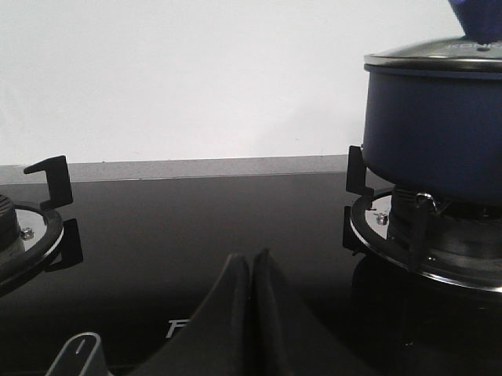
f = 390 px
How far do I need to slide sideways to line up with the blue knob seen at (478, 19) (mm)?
For the blue knob seen at (478, 19): 161 mm to the right.
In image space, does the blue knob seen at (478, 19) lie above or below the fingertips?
The blue knob seen at (478, 19) appears above the fingertips in the photo.
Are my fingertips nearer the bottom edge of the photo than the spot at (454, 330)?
No.
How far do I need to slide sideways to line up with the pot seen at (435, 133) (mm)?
For the pot seen at (435, 133): 121 mm to the right.
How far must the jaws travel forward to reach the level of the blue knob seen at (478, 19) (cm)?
Roughly 19.1 cm ahead of the tips.
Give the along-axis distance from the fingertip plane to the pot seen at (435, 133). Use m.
0.144 m ahead.
